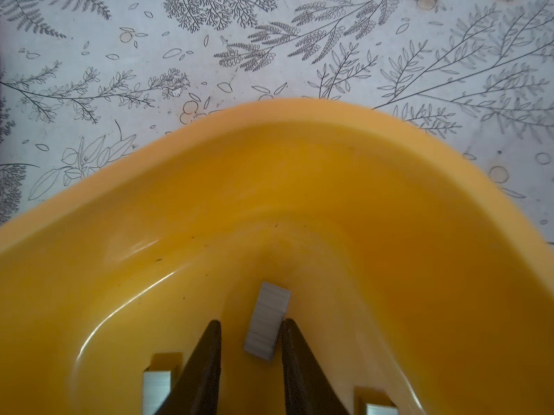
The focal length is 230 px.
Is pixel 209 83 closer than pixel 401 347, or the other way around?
pixel 401 347

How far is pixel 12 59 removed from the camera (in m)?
0.122

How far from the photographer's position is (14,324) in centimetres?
6.2

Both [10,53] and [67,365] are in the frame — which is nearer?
[67,365]

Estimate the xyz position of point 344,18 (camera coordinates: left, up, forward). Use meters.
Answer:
(-0.038, 0.101, 0.135)

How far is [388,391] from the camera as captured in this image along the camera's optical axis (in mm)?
99

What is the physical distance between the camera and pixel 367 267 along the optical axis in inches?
3.94

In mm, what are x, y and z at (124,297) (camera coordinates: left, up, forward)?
(67, -37, 95)

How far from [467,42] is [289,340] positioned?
6.61 inches

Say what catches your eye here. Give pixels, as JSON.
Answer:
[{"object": "yellow tray", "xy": [319, 172]}]

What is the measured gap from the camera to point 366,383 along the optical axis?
0.099 meters

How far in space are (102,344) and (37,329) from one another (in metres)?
0.029

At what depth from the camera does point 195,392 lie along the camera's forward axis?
0.196 ft

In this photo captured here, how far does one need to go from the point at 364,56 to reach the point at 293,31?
42 mm

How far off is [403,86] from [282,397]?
0.150 m

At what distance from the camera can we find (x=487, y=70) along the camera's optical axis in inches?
5.21

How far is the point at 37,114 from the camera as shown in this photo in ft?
0.384
